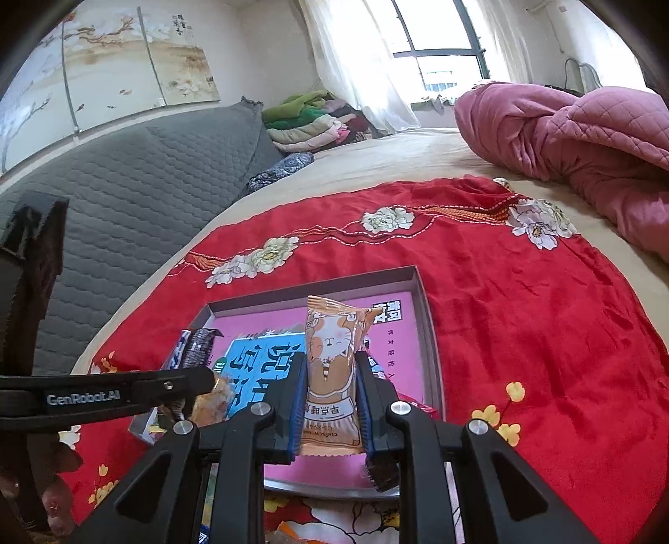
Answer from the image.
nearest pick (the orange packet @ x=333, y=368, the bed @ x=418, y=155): orange packet
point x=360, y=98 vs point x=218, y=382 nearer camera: point x=218, y=382
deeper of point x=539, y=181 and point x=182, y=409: point x=539, y=181
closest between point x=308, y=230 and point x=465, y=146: point x=308, y=230
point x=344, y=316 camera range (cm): 12
